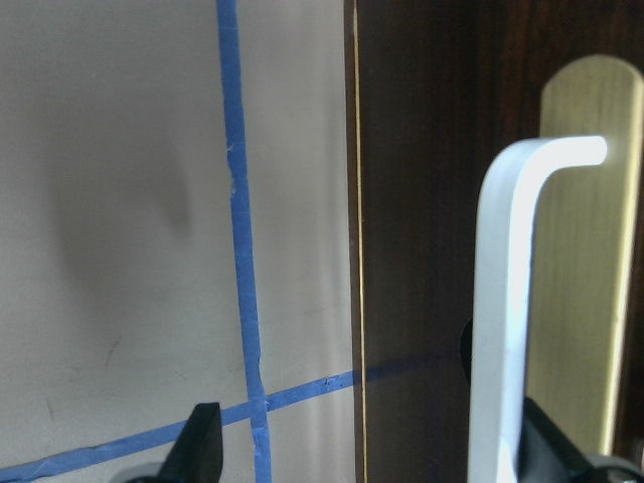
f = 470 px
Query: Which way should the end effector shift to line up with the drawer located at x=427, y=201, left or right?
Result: right
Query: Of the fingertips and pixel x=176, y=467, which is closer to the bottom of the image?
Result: pixel x=176, y=467
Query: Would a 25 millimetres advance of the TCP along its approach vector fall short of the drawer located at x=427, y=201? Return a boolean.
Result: true
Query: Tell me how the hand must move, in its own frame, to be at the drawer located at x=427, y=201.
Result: right by 32 millimetres; up by 70 millimetres; forward by 53 millimetres
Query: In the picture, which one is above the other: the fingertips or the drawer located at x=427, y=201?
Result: the drawer located at x=427, y=201
